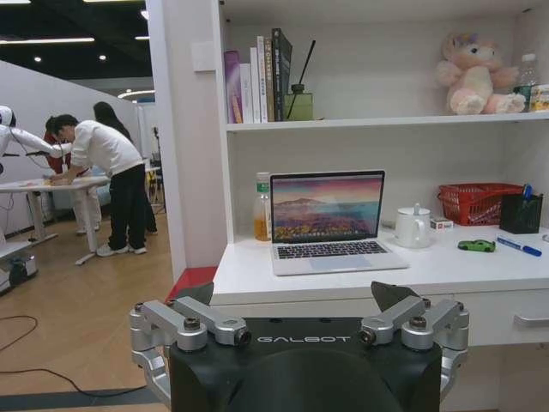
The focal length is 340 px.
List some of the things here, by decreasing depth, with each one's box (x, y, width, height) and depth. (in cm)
- small white box: [431, 217, 23, 14]; 106.3 cm
- red plastic basket: [438, 183, 84, 43]; 105.7 cm
- pink teddy bear: [437, 33, 88, 82]; 104.7 cm
- green reed diffuser: [284, 39, 32, 82]; 103.6 cm
- clear water bottle: [513, 53, 25, 59]; 102.9 cm
- clear water bottle: [253, 173, 18, 68]; 99.7 cm
- book: [239, 64, 14, 60]; 97.7 cm
- book: [272, 28, 21, 93]; 97.1 cm
- black pen holder: [499, 195, 44, 39]; 96.7 cm
- book: [265, 38, 9, 84]; 96.2 cm
- book: [224, 51, 19, 73]; 95.2 cm
- book: [250, 47, 11, 77]; 95.1 cm
- book: [256, 36, 12, 87]; 93.7 cm
- silver laptop: [270, 171, 138, 105]; 92.0 cm
- white ceramic mug: [395, 203, 35, 45]; 87.5 cm
- green toy car: [457, 239, 39, 13]; 85.8 cm
- blue marker: [497, 236, 45, 21]; 82.6 cm

